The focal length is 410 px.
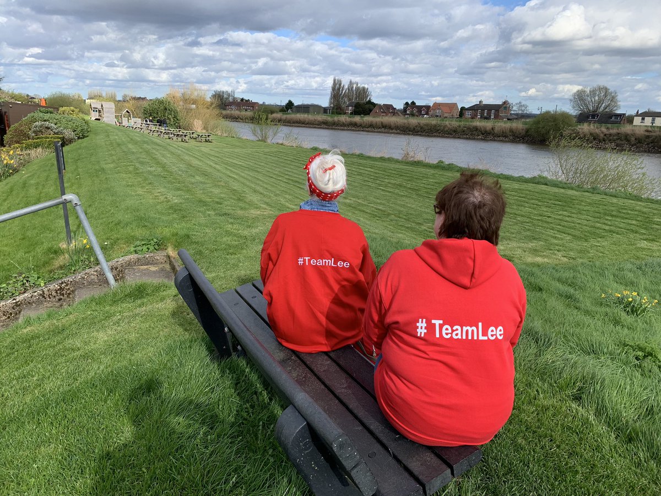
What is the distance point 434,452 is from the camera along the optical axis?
1.66 metres

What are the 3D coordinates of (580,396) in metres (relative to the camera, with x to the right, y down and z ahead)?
(1.47, 0.87, 2.43)

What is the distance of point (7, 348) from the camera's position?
338 centimetres

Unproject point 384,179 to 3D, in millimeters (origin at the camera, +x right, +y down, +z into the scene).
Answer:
(1861, -2333, 14219)

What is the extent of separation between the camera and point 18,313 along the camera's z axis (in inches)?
176

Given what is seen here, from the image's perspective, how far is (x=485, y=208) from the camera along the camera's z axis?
167 centimetres

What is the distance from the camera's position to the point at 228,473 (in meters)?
1.86

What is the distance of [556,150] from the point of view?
16516mm

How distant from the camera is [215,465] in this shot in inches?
74.1

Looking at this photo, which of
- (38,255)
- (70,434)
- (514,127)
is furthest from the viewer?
(514,127)

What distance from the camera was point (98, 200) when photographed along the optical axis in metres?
8.38

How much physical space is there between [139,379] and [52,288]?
3.01 m

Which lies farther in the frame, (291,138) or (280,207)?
(291,138)

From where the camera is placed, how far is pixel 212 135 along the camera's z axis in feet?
105

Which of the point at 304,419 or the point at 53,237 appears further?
the point at 53,237

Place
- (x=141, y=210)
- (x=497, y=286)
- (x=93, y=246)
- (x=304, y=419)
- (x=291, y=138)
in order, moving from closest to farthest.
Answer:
1. (x=304, y=419)
2. (x=497, y=286)
3. (x=93, y=246)
4. (x=141, y=210)
5. (x=291, y=138)

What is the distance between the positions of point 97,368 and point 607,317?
427 centimetres

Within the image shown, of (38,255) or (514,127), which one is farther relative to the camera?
(514,127)

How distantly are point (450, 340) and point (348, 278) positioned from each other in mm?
855

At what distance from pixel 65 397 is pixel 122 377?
0.98 feet

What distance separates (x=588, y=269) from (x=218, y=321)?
5.32m

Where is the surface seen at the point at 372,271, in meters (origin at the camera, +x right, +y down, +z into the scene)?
(0.25, 0.14, 2.46)

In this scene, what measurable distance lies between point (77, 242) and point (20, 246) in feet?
6.52
